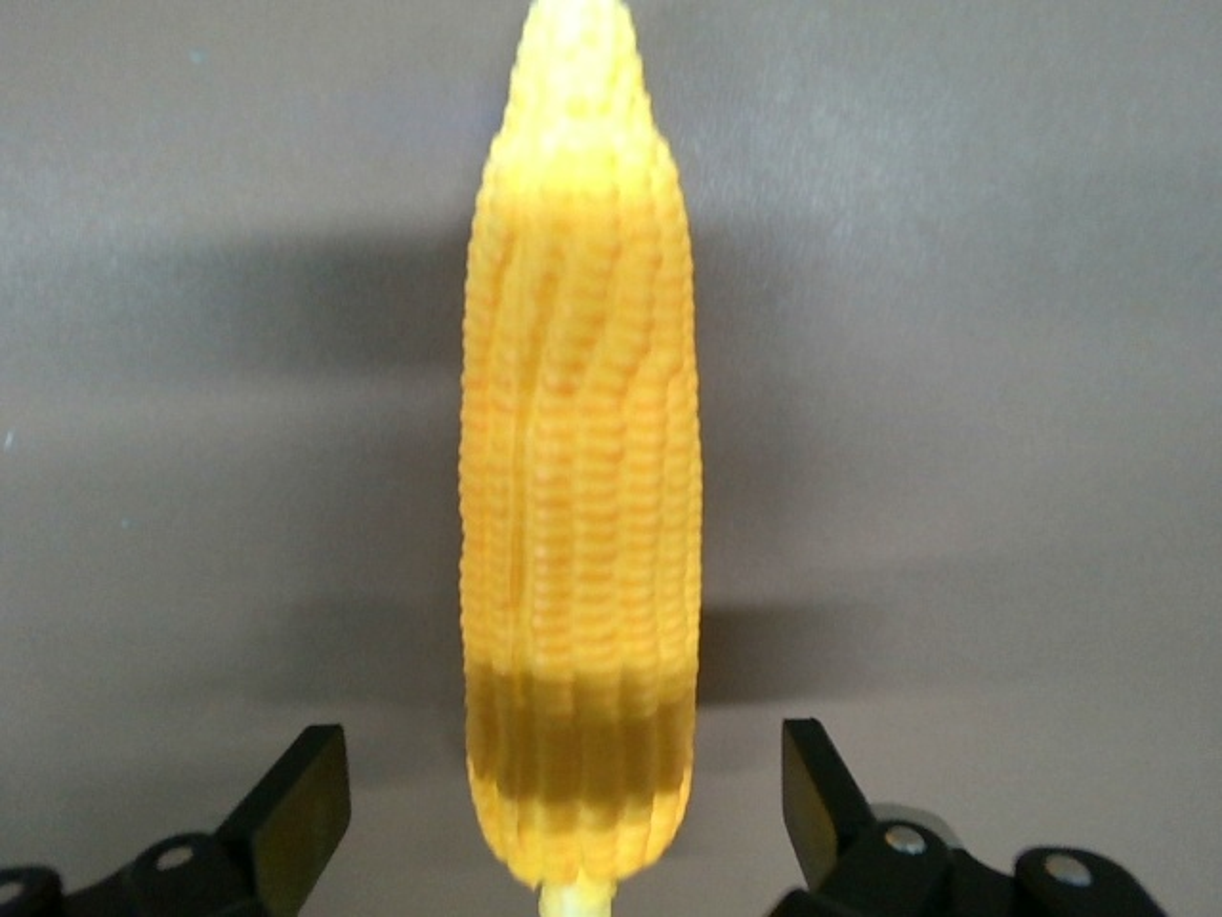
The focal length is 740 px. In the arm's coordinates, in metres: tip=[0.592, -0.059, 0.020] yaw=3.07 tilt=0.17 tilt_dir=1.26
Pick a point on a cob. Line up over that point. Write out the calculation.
Cob: at (579, 457)
Where the gripper would land: (567, 730)
Gap right in the picture ~ 0.006 m
Gap up in the picture ~ 0.068 m
Picture right, in the arm's axes = (cos(yaw), sin(yaw)) = (cos(3.07), sin(3.07)) = (-0.997, 0.072)
Picture up, in the arm's axes = (-sin(yaw), cos(yaw)) = (-0.072, -0.997)
Move = gap right * picture right + gap up * picture up = 0.006 * (-0.997, 0.072) + 0.068 * (-0.072, -0.997) = (-0.011, -0.067) m
Target = tip + move = (0.592, -0.059) + (-0.011, -0.067) = (0.581, -0.126) m
Distance to move = sqrt((-0.011)**2 + (-0.067)**2) = 0.068 m
Lined up before the move (within 0.02 m)? 0.068 >= 0.02, so no
